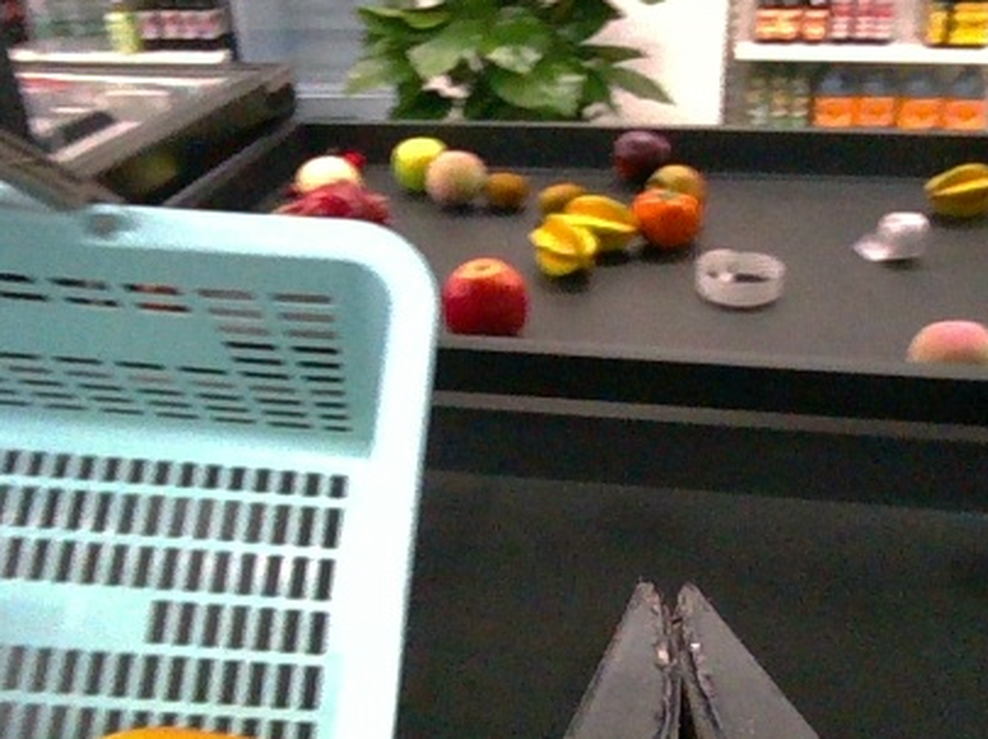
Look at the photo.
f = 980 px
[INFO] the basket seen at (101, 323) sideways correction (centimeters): 21.0 left
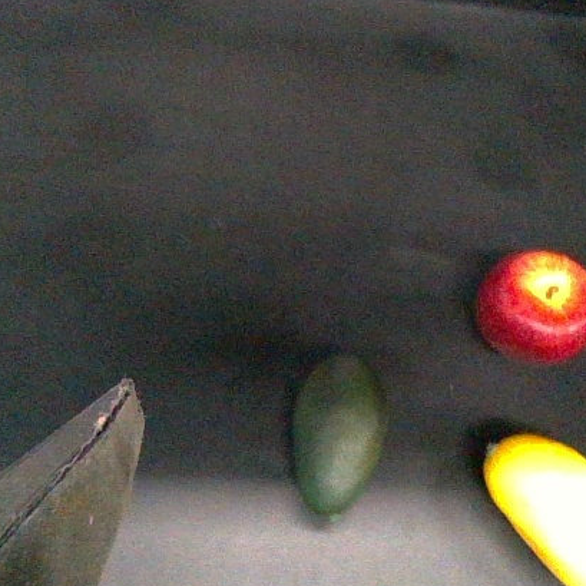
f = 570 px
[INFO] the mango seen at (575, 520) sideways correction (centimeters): 13.5 right
